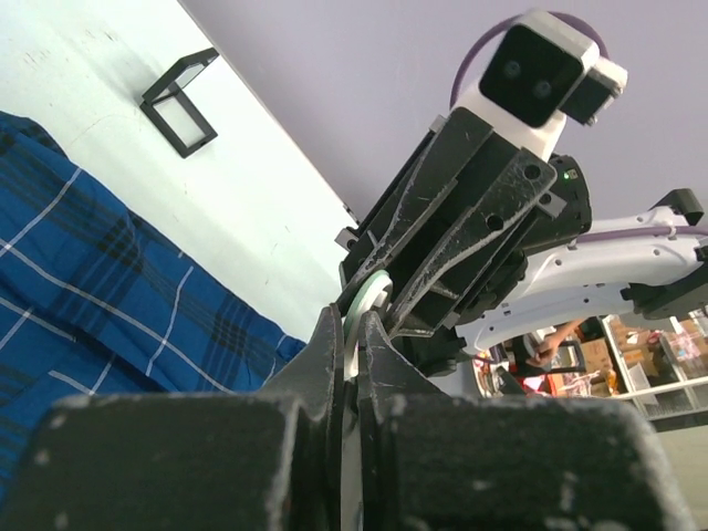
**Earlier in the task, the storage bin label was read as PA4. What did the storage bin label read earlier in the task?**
PA4

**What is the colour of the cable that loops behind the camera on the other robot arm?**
The cable is purple.

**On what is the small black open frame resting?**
On the white tabletop

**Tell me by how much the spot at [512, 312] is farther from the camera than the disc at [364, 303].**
About 358 mm.

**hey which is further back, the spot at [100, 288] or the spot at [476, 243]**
The spot at [100, 288].

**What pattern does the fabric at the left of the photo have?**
The fabric has a plaid pattern with intersecting light lines and dark bands.

